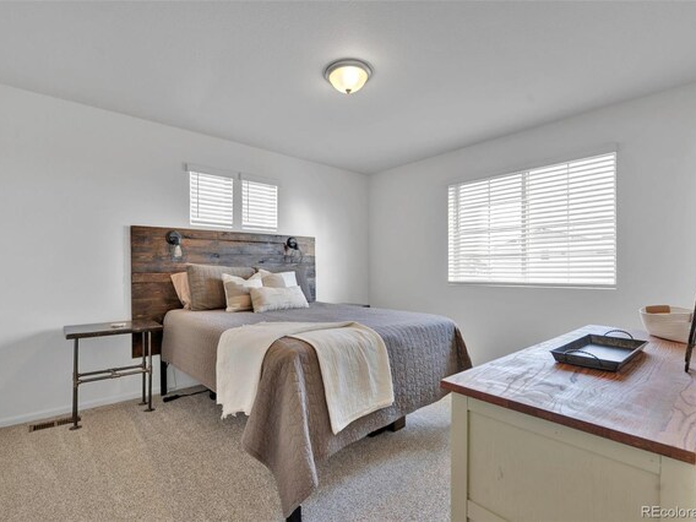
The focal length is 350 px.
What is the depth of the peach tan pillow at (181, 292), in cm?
334.5
